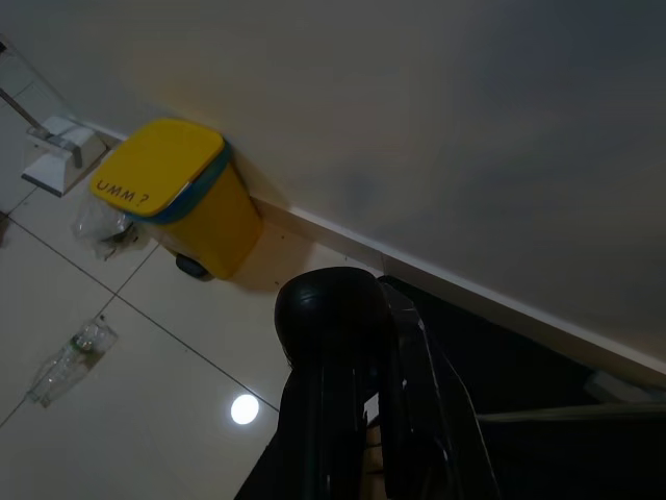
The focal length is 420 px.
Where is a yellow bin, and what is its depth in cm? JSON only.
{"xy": [170, 176], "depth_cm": 72.3}
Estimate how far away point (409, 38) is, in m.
0.37
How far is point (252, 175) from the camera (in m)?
0.83
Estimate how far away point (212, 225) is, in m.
0.80
